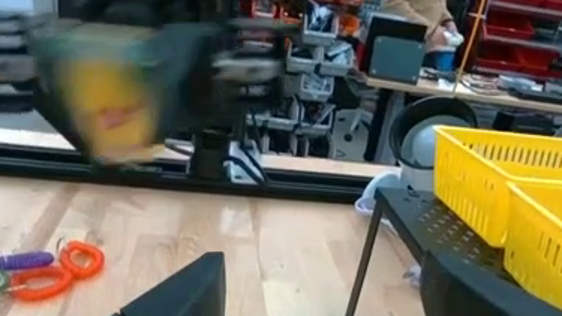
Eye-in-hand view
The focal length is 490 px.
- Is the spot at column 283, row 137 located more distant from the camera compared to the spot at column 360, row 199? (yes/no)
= Yes
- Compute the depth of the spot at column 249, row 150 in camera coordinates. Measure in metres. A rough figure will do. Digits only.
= 0.80
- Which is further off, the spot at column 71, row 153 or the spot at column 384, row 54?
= spot at column 384, row 54
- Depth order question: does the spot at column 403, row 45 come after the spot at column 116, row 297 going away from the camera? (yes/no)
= Yes
